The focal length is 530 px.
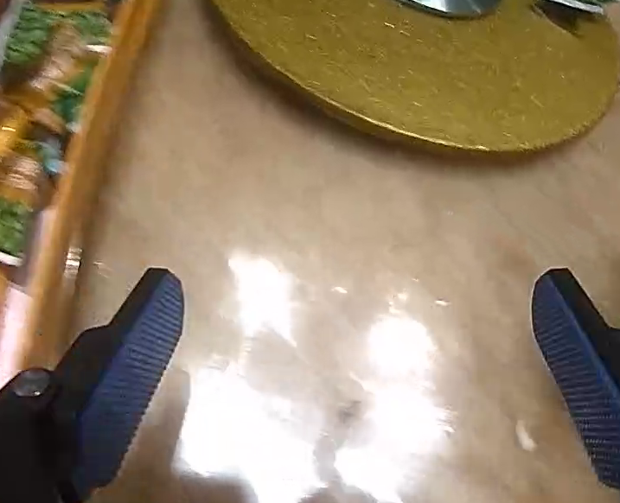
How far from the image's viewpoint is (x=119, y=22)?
19.1cm

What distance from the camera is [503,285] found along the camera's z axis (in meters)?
0.257

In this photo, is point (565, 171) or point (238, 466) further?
point (565, 171)

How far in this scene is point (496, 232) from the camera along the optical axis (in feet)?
0.884

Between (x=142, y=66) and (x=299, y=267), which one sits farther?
(x=142, y=66)

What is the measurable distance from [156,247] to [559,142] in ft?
0.755

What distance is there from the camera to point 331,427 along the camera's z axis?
21.5cm

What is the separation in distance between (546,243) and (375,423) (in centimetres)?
13.7

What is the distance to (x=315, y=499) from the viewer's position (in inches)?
7.94

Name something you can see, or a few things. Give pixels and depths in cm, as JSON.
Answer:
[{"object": "round gold turntable", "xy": [405, 79], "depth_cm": 27.8}, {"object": "orange tray", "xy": [120, 87], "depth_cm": 20.9}]

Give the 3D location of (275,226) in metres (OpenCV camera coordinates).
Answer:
(-0.016, -0.012, 0.249)

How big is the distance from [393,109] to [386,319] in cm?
10.9

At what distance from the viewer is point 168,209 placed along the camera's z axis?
24.2 centimetres

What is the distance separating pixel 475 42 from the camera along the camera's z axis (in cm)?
30.3

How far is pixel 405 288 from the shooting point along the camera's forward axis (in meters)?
0.248

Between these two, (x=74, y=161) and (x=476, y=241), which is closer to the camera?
(x=74, y=161)

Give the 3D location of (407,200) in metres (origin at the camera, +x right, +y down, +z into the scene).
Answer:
(0.050, -0.026, 0.268)

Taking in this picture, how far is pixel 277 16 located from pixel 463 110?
118 mm
